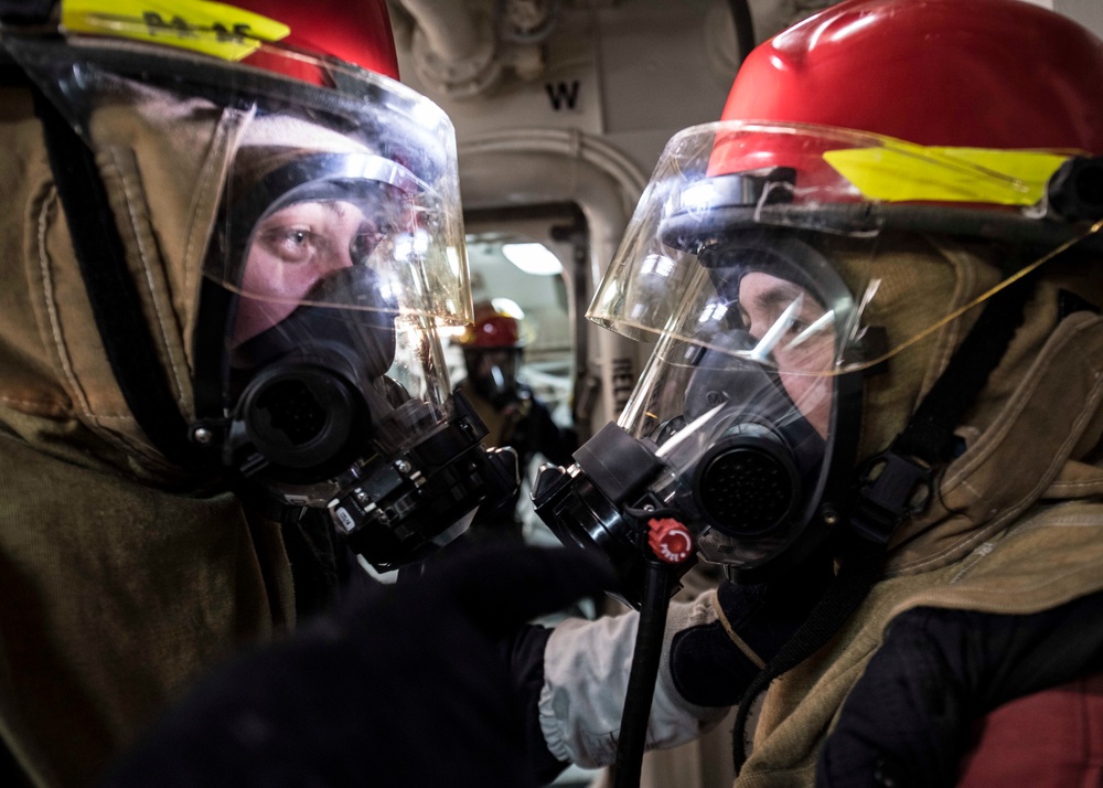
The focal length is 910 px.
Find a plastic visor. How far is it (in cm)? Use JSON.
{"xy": [290, 185], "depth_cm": 44.8}
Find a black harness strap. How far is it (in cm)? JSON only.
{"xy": [897, 489], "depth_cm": 45.8}
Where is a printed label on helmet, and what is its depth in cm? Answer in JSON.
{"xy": [946, 172], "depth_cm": 45.4}
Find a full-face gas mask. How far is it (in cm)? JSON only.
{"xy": [309, 283], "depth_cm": 47.5}
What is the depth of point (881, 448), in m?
0.478
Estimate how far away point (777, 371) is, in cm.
50.4
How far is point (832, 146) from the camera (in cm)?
47.2
